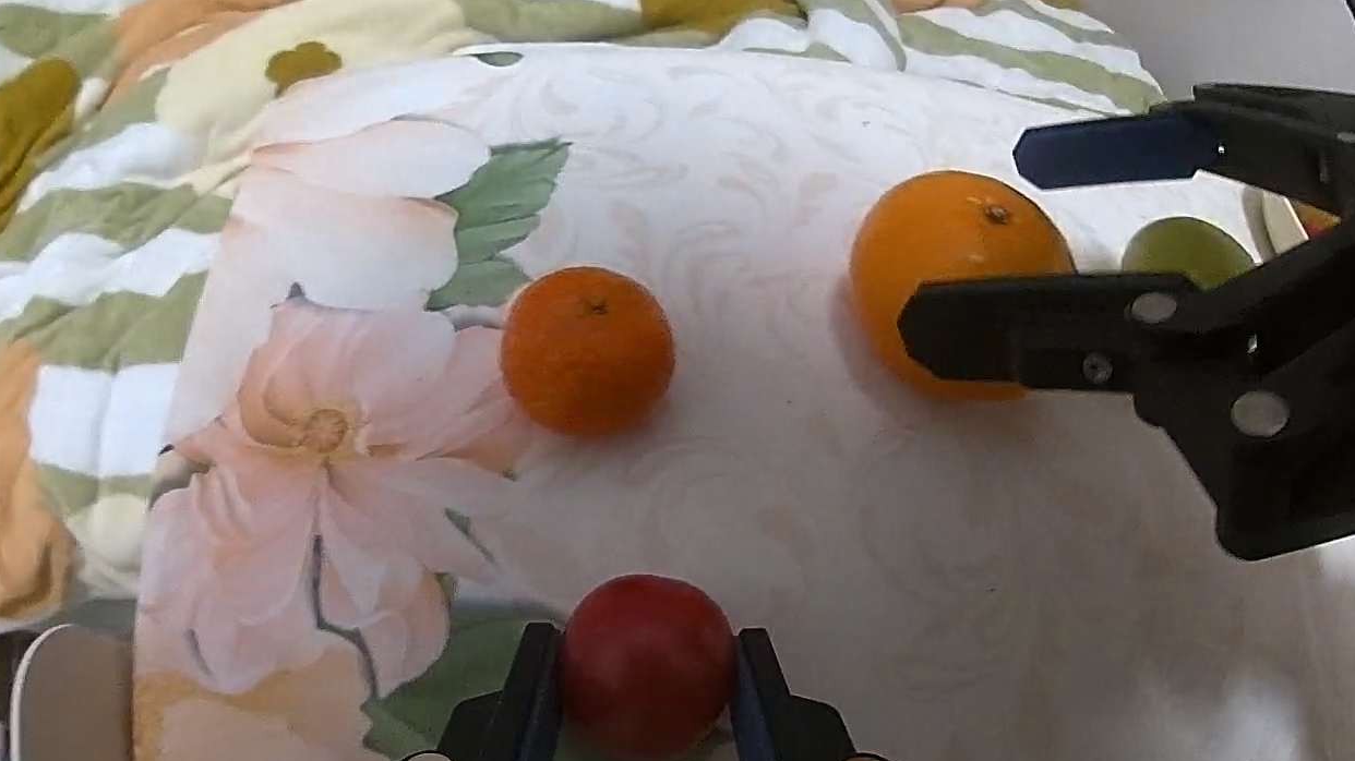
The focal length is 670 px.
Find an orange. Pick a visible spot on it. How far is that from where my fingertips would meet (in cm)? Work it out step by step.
Where the fingertips would meet: pixel (647, 649), depth ≈ 13.1 cm
Orange: pixel (588, 355), depth ≈ 12.6 cm
Ahead = object depth - fingertip depth = 12.6 - 13.1 = -0.5 cm
Right of the fingertips ≈ -1.1 cm
Down from the fingertips ≈ -5.7 cm
Straight-line distance = sqrt(ahead^2 + right^2 + down^2) = sqrt((-0.5)^2 + (-1.1)^2 + (-5.7)^2) = 5.8 cm
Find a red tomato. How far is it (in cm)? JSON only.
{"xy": [649, 651], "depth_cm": 10.4}
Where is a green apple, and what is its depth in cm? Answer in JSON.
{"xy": [1188, 246], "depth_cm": 14.7}
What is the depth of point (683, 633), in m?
0.106
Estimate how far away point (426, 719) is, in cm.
12.1
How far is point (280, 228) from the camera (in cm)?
16.4
